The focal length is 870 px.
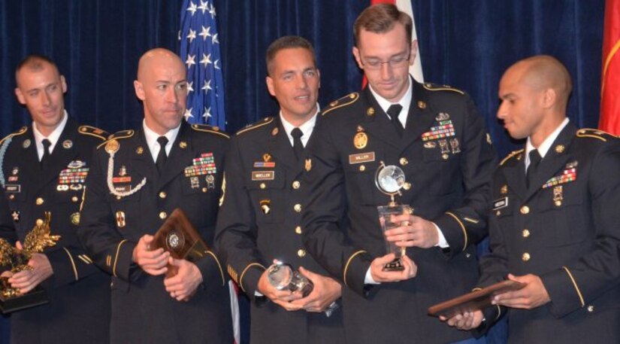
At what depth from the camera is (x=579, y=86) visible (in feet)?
16.2

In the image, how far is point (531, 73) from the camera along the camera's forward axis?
3916 mm

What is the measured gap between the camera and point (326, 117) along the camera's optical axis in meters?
4.15

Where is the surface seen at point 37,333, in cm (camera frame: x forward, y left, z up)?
(512, 160, -95)

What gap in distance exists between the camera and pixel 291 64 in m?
4.67

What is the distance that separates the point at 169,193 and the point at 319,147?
1086mm

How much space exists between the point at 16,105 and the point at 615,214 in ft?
15.2

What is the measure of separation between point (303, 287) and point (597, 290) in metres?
1.26

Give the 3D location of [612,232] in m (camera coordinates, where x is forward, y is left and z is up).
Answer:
(3.54, -1.23, -0.25)

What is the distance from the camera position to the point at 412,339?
372 cm

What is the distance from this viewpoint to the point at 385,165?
3.89 metres

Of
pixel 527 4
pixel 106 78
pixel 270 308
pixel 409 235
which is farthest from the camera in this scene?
pixel 106 78

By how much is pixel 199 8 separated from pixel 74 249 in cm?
183

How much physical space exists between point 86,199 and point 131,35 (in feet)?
5.87

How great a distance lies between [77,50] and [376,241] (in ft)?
11.3

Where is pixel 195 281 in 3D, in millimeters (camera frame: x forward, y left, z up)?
(4496, 593, -562)

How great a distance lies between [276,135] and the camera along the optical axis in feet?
15.0

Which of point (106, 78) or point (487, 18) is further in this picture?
point (106, 78)

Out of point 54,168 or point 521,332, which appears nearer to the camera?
point 521,332

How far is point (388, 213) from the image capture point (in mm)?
3582

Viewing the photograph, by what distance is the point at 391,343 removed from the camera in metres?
3.73

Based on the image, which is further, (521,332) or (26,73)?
(26,73)

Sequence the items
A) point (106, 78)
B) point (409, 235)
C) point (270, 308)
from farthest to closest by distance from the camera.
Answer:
point (106, 78) > point (270, 308) > point (409, 235)
